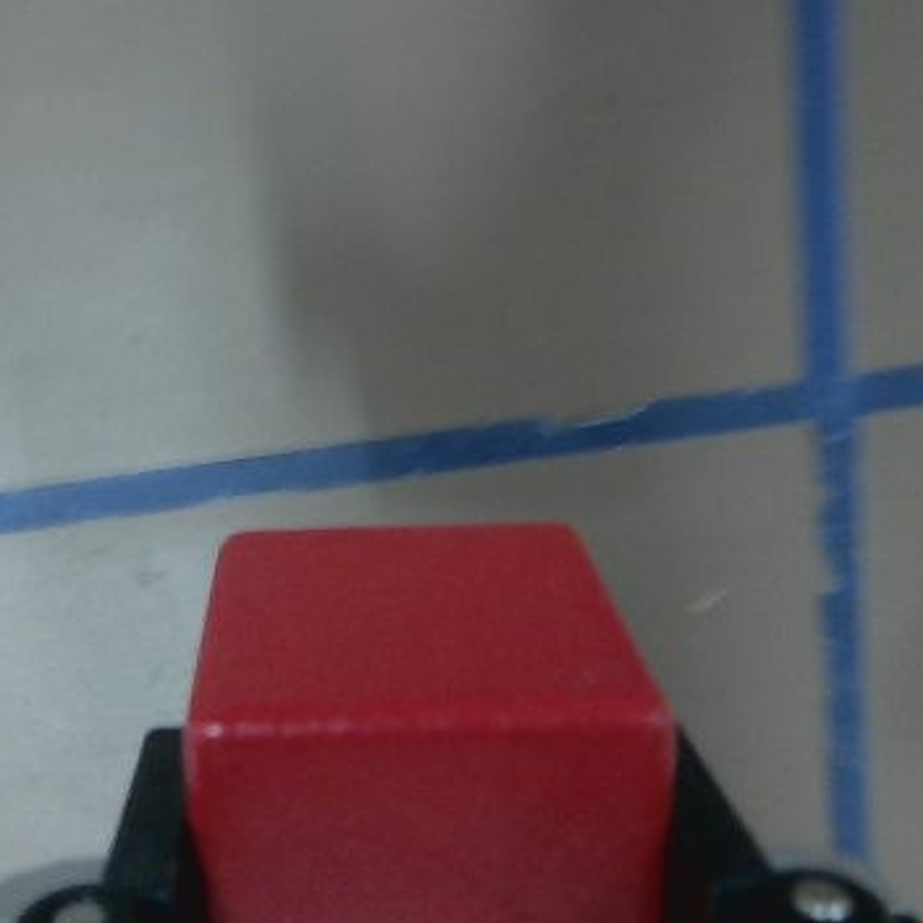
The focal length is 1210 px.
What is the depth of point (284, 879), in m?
0.13
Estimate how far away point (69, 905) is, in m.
0.11
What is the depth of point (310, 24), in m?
0.28
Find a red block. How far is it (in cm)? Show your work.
Pixel: (431, 740)
Endpoints: (187, 751), (675, 751)
Size in pixels = 675 - 187 = 488 px
Actual size: about 5.3 cm
Depth = focal length * actual size / size in pixels = 1210 * 5.3 / 488 = 13.1 cm
